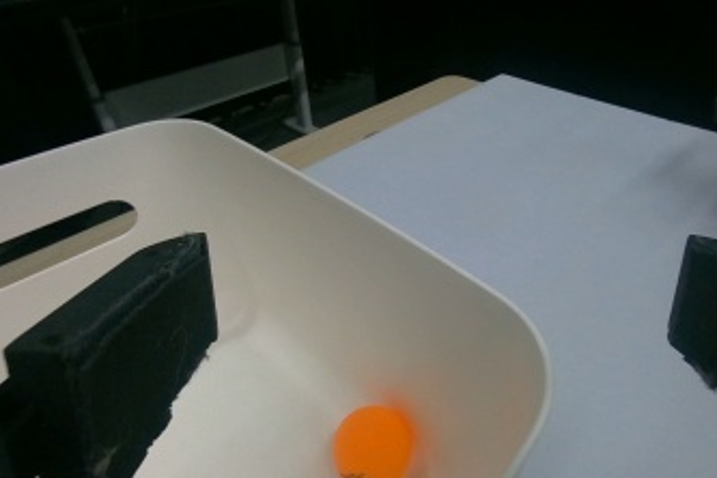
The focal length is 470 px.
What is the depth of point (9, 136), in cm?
123.6
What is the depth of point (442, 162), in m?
0.530
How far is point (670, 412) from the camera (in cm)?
28.3
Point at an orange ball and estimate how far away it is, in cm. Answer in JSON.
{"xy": [373, 442], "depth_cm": 23.7}
